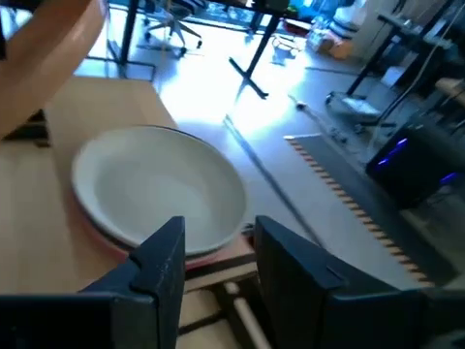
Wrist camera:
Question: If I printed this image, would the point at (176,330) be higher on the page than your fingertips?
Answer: No.

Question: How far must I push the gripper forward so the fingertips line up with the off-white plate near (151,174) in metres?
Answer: 0.26 meters in the pointing direction.

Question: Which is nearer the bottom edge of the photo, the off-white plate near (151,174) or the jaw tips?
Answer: The jaw tips are closer to the bottom edge than the off-white plate near (151,174).

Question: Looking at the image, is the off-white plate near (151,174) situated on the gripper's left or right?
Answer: From what I can see, left.

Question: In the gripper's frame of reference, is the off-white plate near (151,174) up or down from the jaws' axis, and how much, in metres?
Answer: It's 0.08 meters down in the gripper's frame.

